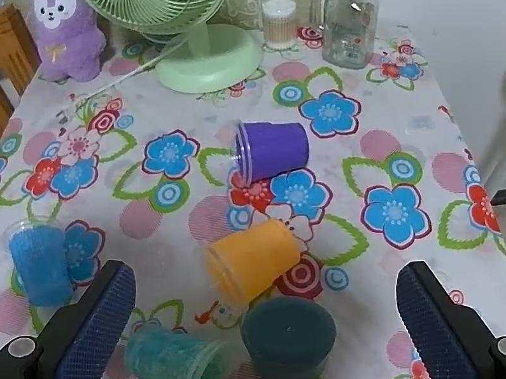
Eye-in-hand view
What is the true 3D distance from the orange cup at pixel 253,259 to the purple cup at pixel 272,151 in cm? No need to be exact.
13 cm.

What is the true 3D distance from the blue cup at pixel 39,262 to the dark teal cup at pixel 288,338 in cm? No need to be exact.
27 cm.

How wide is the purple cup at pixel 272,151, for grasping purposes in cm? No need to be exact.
6 cm.

